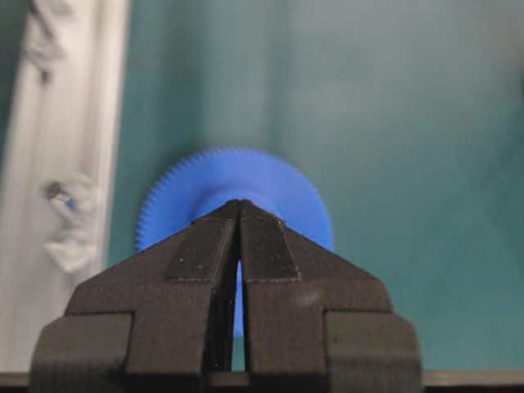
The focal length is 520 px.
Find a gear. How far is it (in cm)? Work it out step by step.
Position in the image: (181, 193)
Opposite edges: (145, 199), (321, 199)
Size in pixels = 321 - 145 = 176 px
Physical size ≈ 11.6 cm
Distance from the camera = focal length · physical size / size in pixels = 520 · 11.6 / 176 = 34.3 cm
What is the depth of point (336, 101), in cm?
39.8
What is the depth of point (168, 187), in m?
0.34
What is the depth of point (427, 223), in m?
0.36
